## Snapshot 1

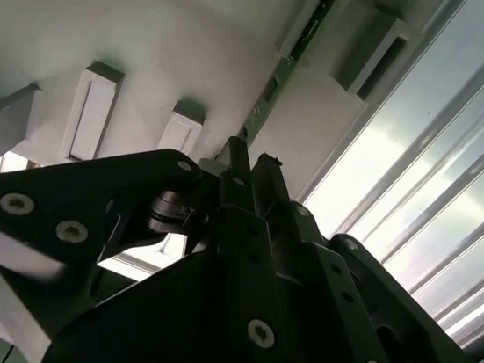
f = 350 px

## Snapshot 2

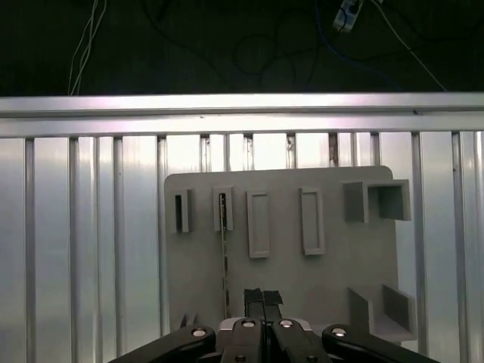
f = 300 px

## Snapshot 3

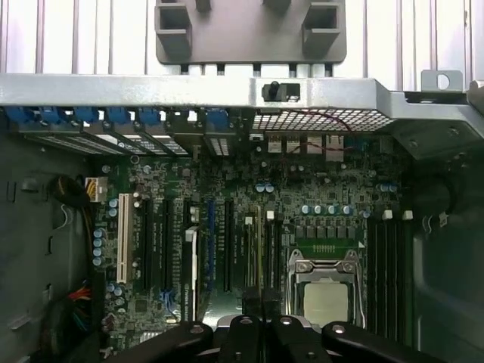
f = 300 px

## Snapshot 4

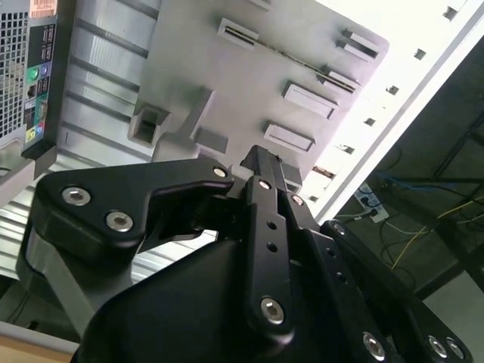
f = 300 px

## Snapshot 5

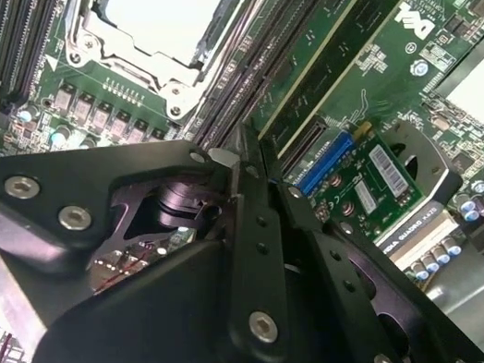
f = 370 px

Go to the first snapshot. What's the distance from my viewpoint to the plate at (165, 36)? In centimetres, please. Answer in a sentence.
Looking through the camera, the plate at (165, 36) is about 16.8 centimetres away.
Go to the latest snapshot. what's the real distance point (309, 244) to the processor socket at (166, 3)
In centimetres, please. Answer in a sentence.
The Euclidean distance from point (309, 244) to the processor socket at (166, 3) measures 12.2 centimetres.
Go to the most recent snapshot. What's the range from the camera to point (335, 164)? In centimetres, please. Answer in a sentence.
The scene depth at point (335, 164) is 19.9 centimetres.
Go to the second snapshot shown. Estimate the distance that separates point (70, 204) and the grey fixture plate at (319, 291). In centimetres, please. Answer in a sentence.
The distance separating point (70, 204) and the grey fixture plate at (319, 291) is roughly 23.8 centimetres.
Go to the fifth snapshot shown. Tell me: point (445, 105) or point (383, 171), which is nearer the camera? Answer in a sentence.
Measured from the camera, the closer of point (445, 105) and point (383, 171) is point (383, 171).
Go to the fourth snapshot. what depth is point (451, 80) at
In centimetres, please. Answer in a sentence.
The camera is separated from point (451, 80) by 107.5 centimetres.
